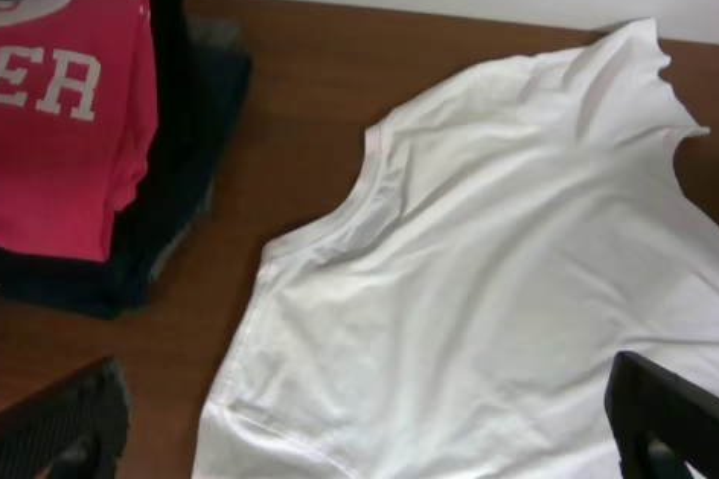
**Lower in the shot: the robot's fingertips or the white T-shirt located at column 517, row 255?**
the robot's fingertips

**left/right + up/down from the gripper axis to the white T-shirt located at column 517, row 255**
13.0 centimetres to the right; 16.5 centimetres down

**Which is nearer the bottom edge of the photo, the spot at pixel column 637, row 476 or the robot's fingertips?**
the spot at pixel column 637, row 476

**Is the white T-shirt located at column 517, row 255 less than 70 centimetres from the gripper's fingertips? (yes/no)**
yes

